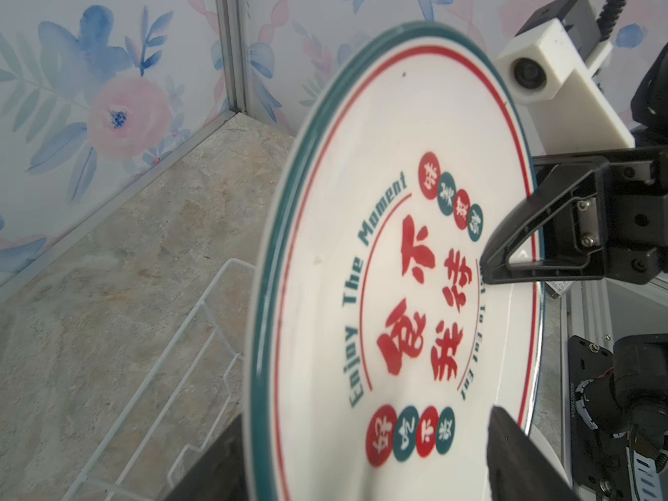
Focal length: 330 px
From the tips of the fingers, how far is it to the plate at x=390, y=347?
30 millimeters

